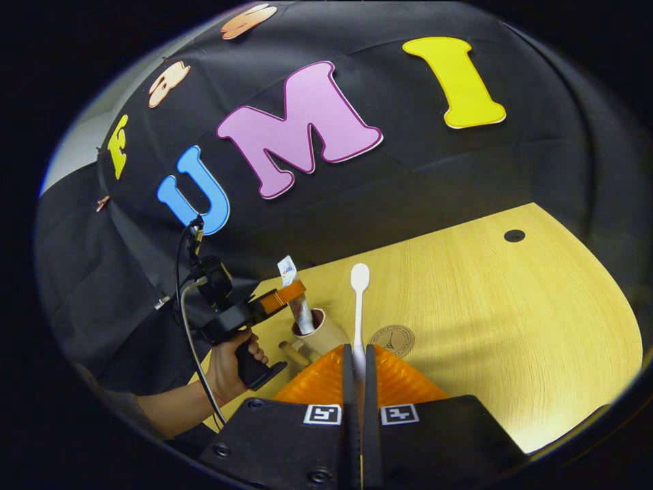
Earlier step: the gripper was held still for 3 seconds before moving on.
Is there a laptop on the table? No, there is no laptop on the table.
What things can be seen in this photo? Table, cup, toothbrush, toothpaste-like tube, round coaster, hand-held gripper, person's hand, colourful letters, black cloth
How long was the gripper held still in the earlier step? 3 seconds
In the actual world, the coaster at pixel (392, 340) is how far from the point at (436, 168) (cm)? Around 44.2 cm.
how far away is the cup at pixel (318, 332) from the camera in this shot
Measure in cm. Approximately 34.9 cm.
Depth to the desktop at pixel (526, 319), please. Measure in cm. I'd say 20.9 cm.
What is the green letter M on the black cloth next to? The letter M is pink or light purple, not green, and it sits between the U and the I.
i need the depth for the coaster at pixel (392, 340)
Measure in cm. Roughly 34.6 cm from the viewpoint.
